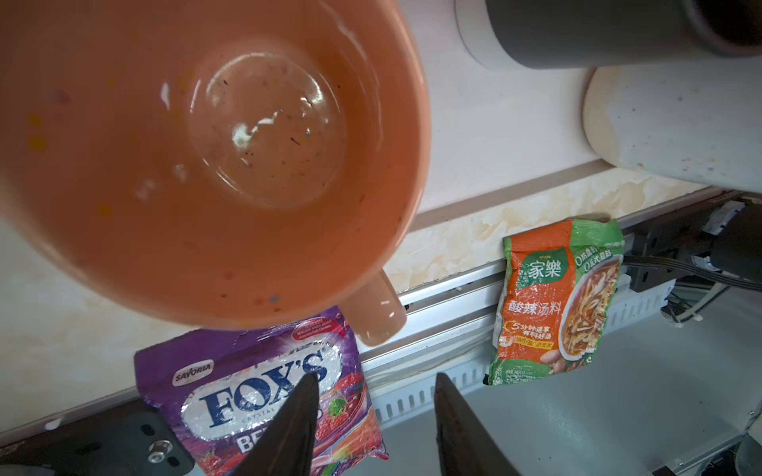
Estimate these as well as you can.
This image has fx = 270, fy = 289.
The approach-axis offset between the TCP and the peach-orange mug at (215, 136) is 2.7 inches.
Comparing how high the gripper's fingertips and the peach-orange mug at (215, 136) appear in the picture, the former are lower.
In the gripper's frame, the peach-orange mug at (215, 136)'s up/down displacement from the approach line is 2.7 inches up.
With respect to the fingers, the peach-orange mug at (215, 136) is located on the left.
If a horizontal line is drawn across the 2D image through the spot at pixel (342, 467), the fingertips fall above it.
